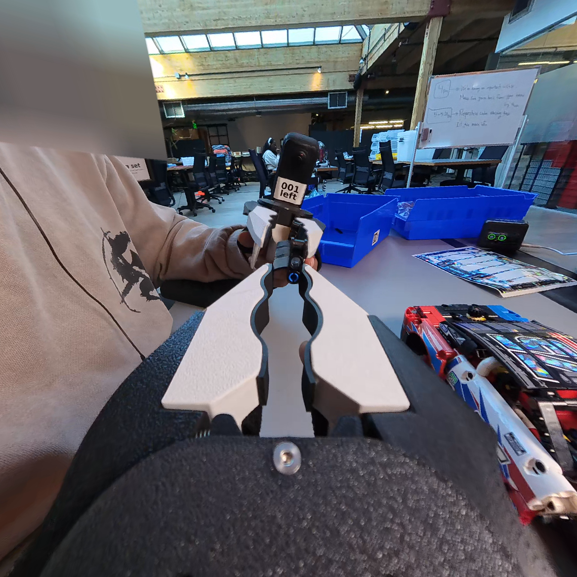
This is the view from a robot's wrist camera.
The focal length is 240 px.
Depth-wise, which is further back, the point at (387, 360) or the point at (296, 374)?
point at (296, 374)
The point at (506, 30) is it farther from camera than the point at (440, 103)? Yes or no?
Yes
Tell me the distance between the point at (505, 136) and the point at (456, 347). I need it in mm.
3344
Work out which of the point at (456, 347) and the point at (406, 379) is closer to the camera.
point at (406, 379)
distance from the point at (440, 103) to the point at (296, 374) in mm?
3215
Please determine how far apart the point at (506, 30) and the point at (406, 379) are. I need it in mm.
6961
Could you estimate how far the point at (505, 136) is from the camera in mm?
2395
